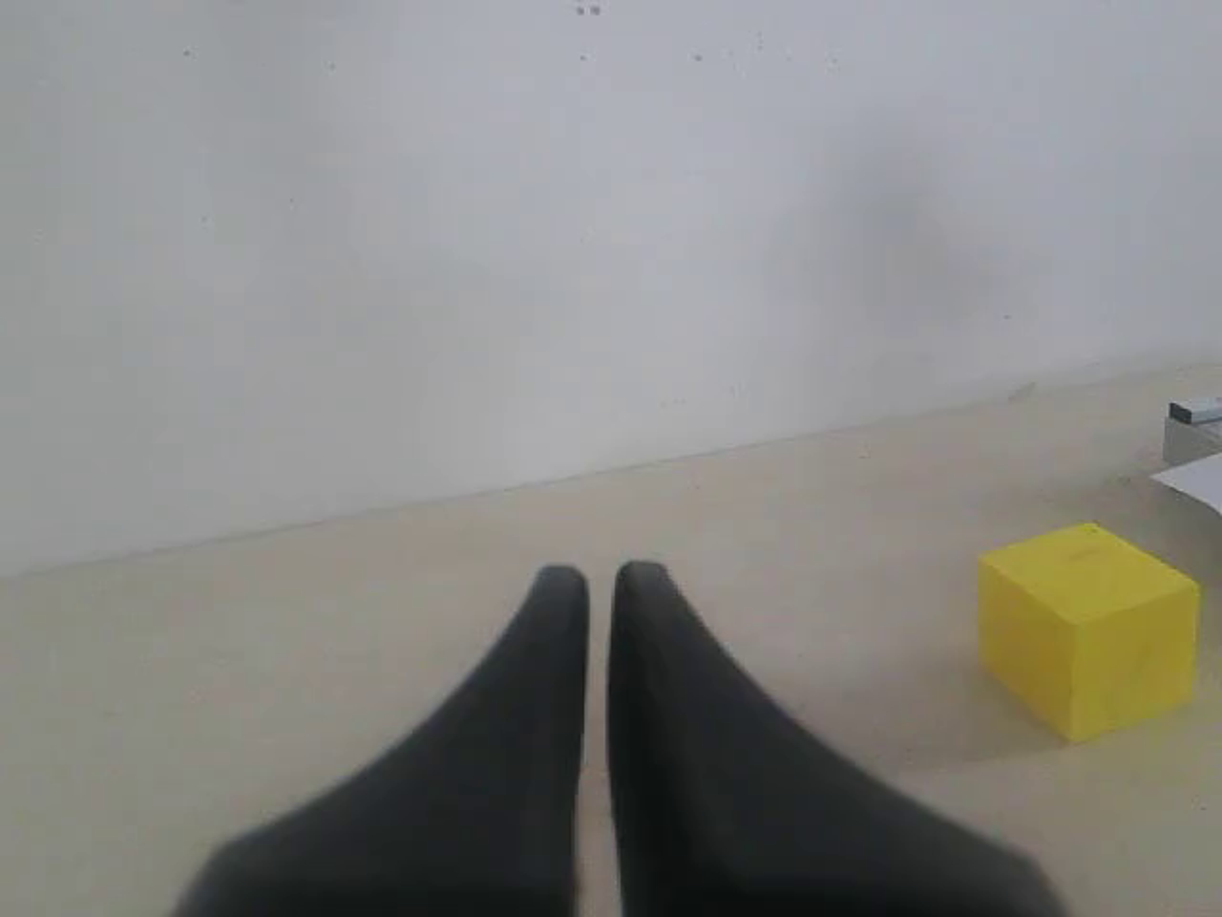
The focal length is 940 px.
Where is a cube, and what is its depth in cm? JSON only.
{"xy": [1089, 627], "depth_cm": 37.3}
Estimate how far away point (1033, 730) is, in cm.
40.8
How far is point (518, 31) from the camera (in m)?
0.56
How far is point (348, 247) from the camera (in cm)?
59.1
